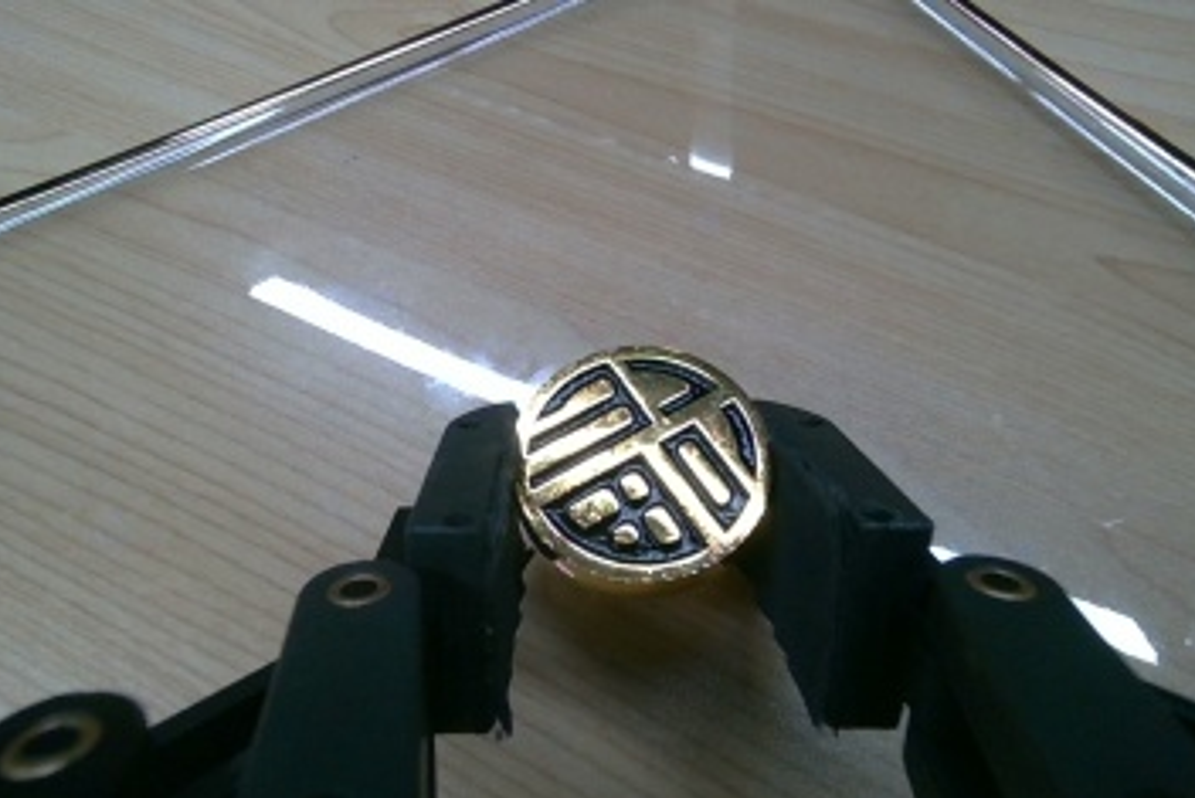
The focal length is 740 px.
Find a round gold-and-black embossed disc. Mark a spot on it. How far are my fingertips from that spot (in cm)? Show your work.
Where the fingertips would meet: at (627, 450), depth ≈ 11.2 cm
Round gold-and-black embossed disc: at (643, 483), depth ≈ 7.7 cm
Forward = object depth − fingertip depth = 7.7 − 11.2 = -3.5 cm
Right of the fingertips ≈ -0.1 cm
Down from the fingertips ≈ 0.1 cm
Total distance = √(forward² + right² + down²) = √((-3.5)² + (-0.1)² + 0.1²) = 3.5 cm
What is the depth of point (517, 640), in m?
0.111
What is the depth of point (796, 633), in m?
0.078
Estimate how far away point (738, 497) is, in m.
0.076
